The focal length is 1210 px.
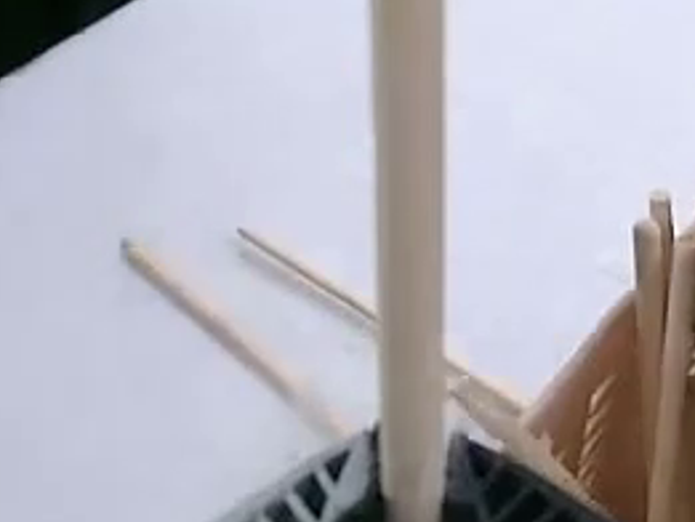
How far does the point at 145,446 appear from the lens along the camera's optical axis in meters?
0.42

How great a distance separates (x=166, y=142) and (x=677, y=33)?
20.4 cm

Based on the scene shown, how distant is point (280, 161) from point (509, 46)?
10.1 centimetres

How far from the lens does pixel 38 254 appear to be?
46.0 centimetres

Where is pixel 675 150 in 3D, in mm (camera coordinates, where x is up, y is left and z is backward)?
(41, -122, -444)

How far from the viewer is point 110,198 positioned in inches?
18.36

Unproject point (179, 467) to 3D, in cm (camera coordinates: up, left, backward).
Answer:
(-6.9, 5.6, -41.4)

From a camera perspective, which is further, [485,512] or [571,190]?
[571,190]

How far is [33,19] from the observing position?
79.4cm

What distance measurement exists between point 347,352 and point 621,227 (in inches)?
4.28

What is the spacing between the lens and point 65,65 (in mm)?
495

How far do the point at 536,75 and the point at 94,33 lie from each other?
180mm

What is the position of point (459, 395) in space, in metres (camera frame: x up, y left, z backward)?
(-0.045, -0.037, -0.404)

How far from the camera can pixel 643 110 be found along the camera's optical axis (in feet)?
1.49

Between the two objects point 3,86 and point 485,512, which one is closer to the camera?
point 485,512

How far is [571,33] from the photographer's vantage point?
473 mm

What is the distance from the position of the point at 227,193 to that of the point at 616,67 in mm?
157

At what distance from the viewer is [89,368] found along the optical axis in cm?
43.6

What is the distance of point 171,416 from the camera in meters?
0.42
